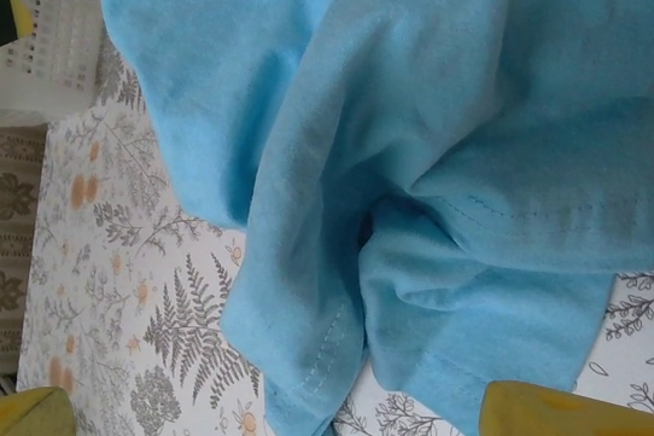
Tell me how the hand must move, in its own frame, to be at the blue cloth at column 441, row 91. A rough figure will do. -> It's 2 in to the right, 2 in up and 2 in forward in the gripper's frame.
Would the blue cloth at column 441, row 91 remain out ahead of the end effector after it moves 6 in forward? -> no
